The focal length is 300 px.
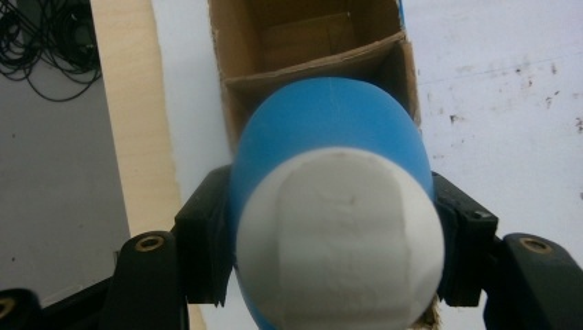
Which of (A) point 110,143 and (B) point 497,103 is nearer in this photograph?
(B) point 497,103

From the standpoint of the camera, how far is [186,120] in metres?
0.34

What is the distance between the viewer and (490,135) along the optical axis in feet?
0.97

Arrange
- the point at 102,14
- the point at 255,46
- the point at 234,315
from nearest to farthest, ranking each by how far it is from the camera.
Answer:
the point at 255,46 < the point at 234,315 < the point at 102,14

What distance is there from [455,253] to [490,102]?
0.933 feet

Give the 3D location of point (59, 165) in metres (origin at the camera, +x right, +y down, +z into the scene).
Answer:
(-0.895, 0.002, 1.141)

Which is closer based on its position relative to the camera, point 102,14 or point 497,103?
point 497,103

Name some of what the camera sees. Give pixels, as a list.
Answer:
- bottle [330, 138]

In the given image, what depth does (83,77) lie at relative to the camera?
1.11m

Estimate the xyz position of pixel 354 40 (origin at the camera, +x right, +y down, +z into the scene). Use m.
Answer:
(0.064, -0.129, 0.308)

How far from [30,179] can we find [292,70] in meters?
1.45

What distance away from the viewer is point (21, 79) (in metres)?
1.15

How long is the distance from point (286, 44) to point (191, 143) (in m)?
0.15

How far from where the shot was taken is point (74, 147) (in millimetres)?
1128

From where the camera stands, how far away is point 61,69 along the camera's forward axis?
44.15 inches

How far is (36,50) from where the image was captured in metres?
1.12

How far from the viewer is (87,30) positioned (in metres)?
1.05

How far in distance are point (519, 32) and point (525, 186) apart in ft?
0.50
